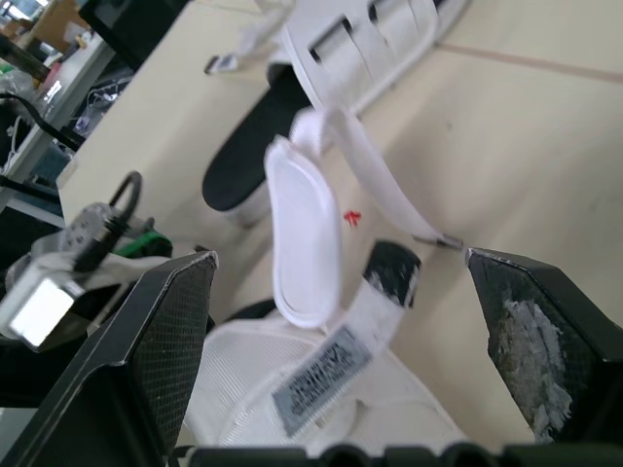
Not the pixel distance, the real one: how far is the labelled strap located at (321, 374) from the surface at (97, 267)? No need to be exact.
The estimated distance from the surface at (97, 267) to the labelled strap located at (321, 374) is 152 mm.
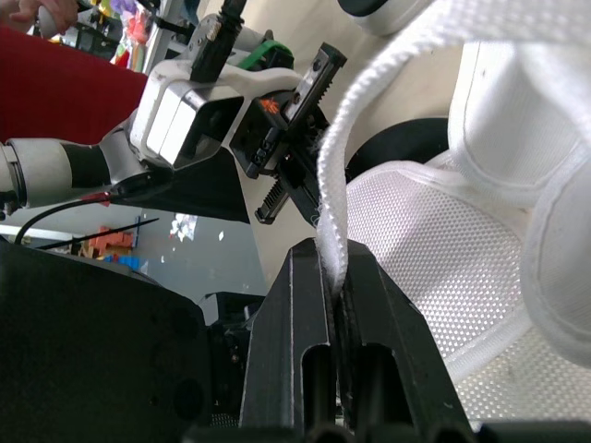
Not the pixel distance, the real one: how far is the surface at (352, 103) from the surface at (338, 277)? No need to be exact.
The estimated distance from the surface at (338, 277) to the surface at (352, 103) is 34 mm.
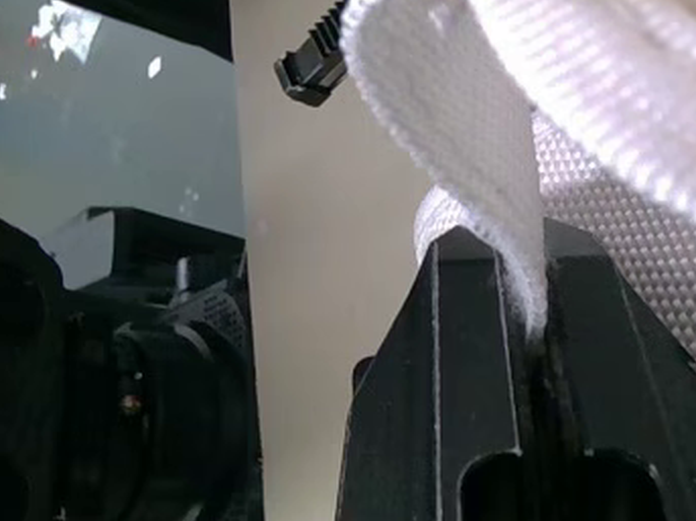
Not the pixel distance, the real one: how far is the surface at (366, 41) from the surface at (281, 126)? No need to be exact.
The estimated distance from the surface at (281, 126) to the surface at (366, 41) is 195 mm.
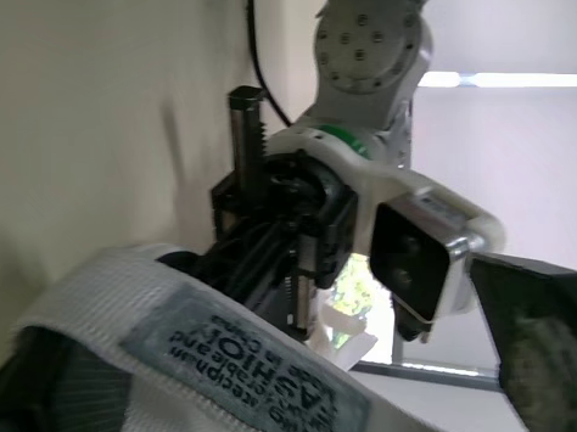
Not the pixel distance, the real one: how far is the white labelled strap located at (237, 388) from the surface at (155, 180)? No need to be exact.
The estimated distance from the surface at (155, 180) to the white labelled strap located at (237, 388) is 143 mm.
